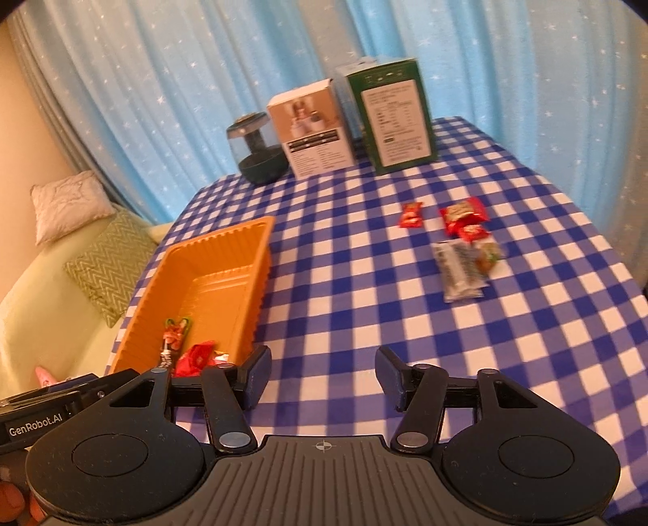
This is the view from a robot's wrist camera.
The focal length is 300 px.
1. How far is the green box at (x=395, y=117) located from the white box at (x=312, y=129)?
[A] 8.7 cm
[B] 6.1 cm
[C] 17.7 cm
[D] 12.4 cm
C
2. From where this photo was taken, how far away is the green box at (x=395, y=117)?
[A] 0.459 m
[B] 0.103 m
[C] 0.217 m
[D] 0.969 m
A
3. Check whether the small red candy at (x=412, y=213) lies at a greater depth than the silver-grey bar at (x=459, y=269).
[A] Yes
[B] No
A
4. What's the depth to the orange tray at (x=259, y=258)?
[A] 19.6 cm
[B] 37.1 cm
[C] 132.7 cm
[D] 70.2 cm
B
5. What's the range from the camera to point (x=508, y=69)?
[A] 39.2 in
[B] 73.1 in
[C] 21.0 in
C
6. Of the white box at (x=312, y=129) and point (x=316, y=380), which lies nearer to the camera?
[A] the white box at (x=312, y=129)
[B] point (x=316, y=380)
B
